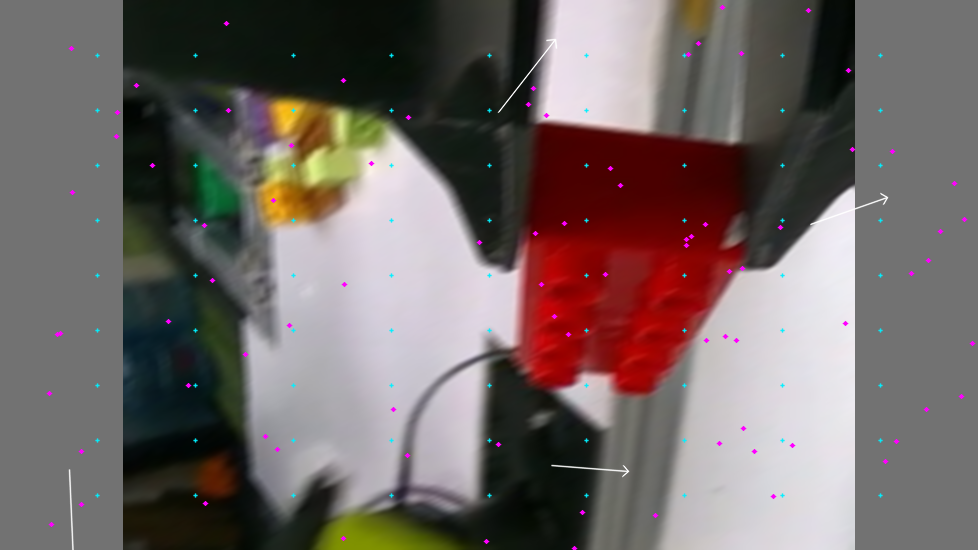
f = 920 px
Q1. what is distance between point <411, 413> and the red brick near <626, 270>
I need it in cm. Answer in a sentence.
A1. My estimate is 58.7cm.

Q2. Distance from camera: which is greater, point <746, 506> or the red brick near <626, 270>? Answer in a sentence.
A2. Point <746, 506> lies farther out.

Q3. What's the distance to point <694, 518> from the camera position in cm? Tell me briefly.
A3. Close to 45.0cm.

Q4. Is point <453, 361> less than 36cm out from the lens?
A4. no

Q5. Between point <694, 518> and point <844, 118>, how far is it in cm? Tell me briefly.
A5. Roughly 39.6cm.

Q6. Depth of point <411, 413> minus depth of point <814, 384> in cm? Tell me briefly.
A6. by 34.1cm

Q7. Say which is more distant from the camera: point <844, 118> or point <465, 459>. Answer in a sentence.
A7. That would be point <465, 459>.

